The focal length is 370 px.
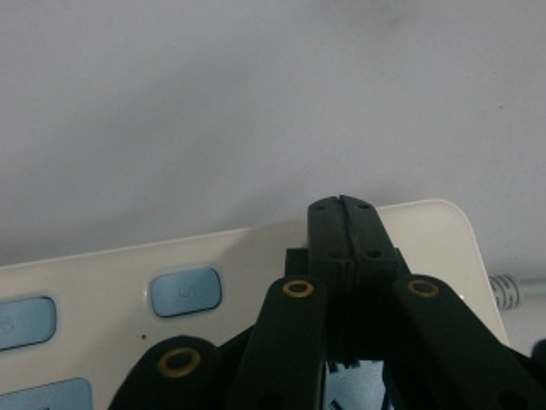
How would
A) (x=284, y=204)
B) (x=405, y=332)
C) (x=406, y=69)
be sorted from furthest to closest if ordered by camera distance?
(x=406, y=69) > (x=284, y=204) > (x=405, y=332)

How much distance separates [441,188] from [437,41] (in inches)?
2.99

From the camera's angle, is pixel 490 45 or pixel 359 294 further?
pixel 490 45

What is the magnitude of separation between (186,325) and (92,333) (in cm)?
2.3

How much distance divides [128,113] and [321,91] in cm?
7.9

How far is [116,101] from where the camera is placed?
151mm

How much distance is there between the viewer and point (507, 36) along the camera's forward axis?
0.18m

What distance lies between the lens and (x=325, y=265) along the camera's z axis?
0.08 metres

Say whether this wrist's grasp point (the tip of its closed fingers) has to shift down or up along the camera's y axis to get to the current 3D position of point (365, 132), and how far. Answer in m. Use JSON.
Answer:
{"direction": "up", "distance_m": 0.039}

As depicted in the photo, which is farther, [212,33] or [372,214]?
[212,33]

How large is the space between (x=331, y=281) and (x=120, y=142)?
10.7cm

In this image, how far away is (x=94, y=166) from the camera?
0.14 metres

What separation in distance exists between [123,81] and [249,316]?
109 millimetres

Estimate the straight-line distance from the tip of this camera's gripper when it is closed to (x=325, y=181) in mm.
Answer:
40

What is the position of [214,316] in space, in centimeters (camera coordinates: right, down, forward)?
(-1.6, 3.1, 10.3)

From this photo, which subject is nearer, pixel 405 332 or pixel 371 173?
pixel 405 332

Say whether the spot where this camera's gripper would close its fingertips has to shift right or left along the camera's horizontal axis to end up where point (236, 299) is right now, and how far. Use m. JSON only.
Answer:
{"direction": "left", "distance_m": 0.029}

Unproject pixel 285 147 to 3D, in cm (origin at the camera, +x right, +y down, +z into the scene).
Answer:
(0.6, -2.3, 15.1)

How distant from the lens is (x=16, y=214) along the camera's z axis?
13.7 cm

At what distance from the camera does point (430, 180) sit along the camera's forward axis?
0.500 feet

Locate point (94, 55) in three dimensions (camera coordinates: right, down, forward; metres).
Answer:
(-0.072, -0.061, 0.156)

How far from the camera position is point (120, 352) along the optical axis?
0.323 feet

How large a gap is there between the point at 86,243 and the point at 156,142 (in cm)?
4.5

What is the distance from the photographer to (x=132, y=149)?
0.480 feet

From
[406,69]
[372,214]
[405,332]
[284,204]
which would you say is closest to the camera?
[405,332]

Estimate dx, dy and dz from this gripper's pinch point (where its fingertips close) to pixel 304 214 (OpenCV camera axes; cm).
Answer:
(-0.7, -0.4, 3.1)

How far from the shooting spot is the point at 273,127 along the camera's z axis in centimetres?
15.3
